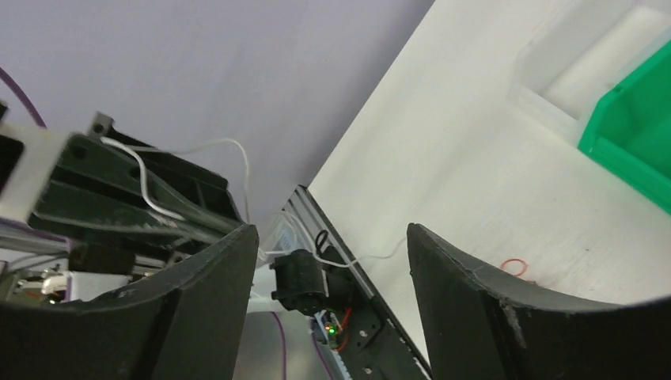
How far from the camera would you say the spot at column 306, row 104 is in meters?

Around 0.738 meters.

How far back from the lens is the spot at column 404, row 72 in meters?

Roughly 0.682 meters.

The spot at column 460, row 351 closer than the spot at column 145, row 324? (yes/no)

No.

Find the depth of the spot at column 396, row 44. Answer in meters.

0.751 meters or so.

